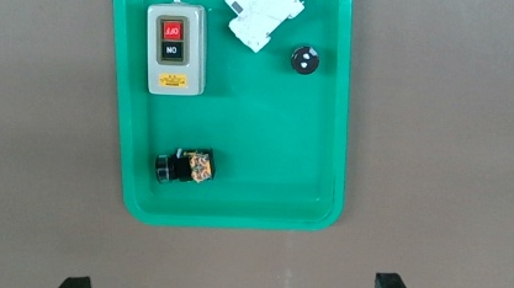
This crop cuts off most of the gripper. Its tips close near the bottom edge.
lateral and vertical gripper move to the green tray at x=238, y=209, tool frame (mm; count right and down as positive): (-25, 105)
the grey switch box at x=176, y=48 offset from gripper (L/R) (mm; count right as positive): -86
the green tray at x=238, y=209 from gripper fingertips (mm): 427
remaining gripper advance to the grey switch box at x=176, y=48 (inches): 14.0
